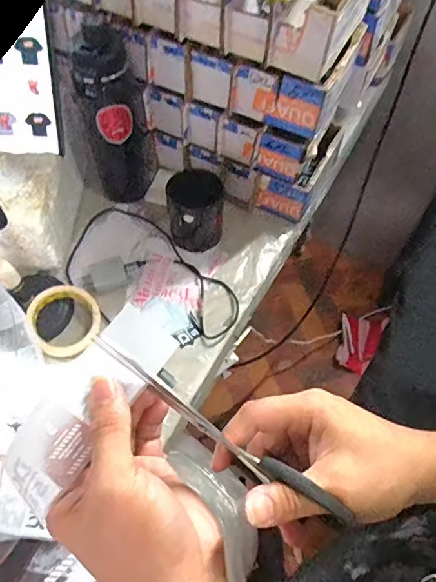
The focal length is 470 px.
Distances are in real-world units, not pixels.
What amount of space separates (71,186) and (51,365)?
28.1 cm

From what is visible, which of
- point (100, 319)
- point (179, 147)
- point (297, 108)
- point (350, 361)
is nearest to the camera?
point (297, 108)

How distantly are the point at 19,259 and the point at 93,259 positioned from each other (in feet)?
0.338

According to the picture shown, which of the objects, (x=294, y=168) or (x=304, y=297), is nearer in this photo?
(x=294, y=168)

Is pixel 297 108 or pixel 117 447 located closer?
pixel 117 447

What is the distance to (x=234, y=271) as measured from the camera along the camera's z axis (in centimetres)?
70.3

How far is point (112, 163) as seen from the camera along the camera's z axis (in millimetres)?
756

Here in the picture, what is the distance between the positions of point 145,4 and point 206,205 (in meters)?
0.261

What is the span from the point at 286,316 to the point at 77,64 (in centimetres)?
106.6

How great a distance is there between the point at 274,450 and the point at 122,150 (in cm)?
58.2

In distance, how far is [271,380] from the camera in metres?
1.438

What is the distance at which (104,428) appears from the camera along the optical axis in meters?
0.241

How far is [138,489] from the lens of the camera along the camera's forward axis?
0.744 ft

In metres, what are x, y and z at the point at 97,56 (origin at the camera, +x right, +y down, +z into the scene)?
(-0.145, -0.283, 0.562)

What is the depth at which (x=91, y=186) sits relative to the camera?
2.502 feet

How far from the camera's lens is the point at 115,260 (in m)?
0.690

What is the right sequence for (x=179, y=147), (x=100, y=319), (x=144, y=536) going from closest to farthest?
1. (x=144, y=536)
2. (x=100, y=319)
3. (x=179, y=147)

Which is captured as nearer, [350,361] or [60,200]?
[60,200]

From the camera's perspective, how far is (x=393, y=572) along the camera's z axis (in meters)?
0.315

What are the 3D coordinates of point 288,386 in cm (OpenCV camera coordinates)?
(21.8, 29.4, 144.0)

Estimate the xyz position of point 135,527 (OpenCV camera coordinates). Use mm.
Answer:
(-39, 112, 221)

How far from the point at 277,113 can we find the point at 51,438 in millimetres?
495

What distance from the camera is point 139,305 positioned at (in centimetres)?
67.0
